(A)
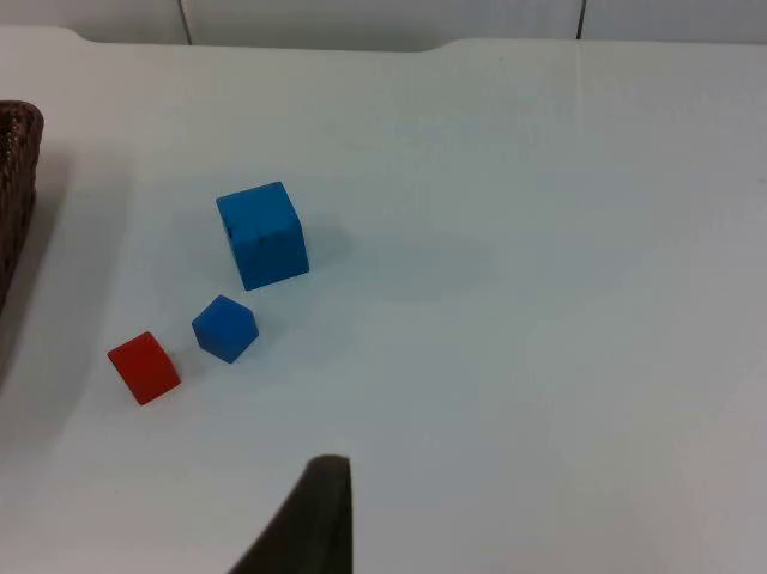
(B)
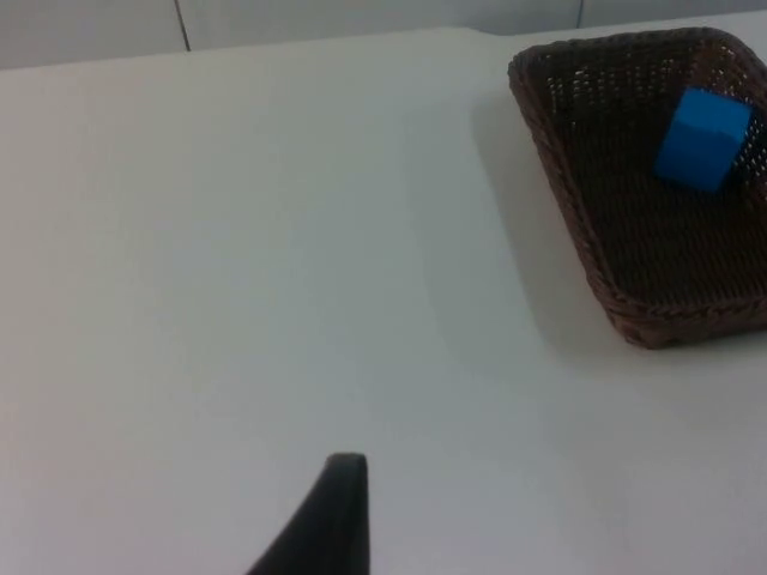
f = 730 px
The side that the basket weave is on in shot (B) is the right.
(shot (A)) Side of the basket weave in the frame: left.
